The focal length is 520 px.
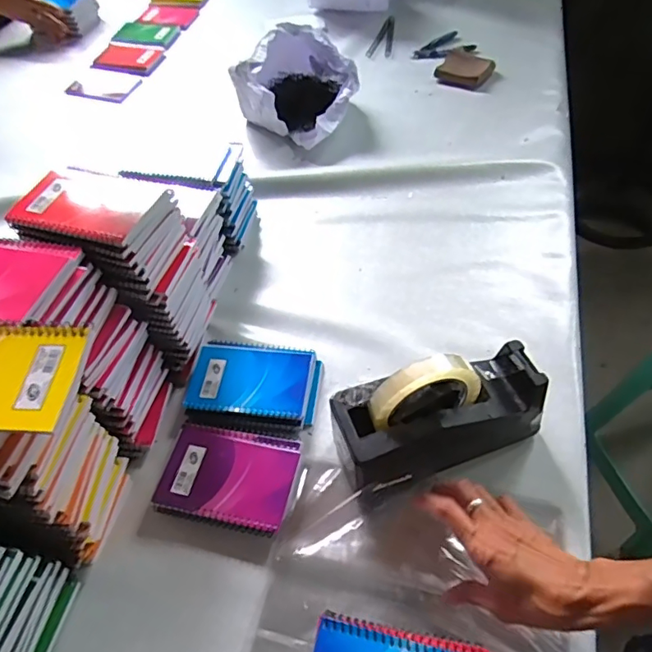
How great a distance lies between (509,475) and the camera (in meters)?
0.52

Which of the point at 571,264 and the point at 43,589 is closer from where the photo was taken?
the point at 43,589

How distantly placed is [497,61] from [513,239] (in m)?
0.48

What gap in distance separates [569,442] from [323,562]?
0.28m

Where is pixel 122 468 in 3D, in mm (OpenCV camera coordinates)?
(-207, 145, 529)

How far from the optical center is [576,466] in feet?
1.73

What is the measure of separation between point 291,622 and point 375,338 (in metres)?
0.32

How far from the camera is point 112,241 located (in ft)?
1.51

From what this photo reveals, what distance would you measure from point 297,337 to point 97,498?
0.28 metres

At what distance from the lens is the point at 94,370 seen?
0.48m

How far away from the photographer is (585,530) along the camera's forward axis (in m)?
0.48

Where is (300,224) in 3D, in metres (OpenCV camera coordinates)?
(-0.039, -0.151, 0.773)

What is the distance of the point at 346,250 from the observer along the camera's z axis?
73.2cm

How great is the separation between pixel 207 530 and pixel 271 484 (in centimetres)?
7.6

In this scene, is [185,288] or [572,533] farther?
[185,288]

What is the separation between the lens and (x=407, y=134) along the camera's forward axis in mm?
898

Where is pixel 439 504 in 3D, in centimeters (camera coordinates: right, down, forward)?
(9.5, 15.0, 43.4)

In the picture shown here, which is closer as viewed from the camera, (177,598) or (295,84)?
(177,598)

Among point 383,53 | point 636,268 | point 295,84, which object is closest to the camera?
point 295,84

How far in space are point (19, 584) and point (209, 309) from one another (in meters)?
0.33

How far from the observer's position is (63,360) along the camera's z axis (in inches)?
14.60

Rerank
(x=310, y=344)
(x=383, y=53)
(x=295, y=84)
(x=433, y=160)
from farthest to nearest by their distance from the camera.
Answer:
(x=383, y=53), (x=295, y=84), (x=433, y=160), (x=310, y=344)

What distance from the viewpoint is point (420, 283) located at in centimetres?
68.4
